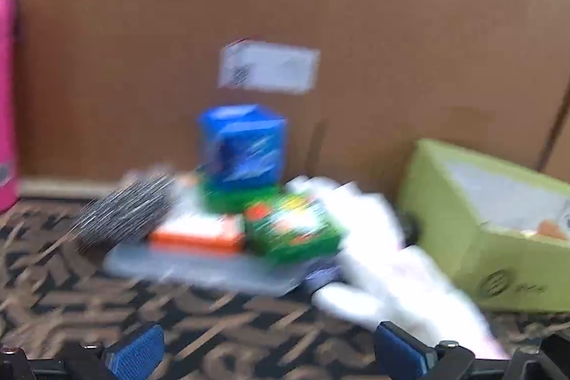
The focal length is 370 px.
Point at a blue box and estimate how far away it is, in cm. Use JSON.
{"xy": [242, 138], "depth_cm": 26.6}
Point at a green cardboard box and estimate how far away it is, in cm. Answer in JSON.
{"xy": [545, 277], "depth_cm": 26.7}
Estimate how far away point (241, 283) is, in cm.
25.8
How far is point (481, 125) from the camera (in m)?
0.358
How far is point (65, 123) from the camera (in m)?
0.300
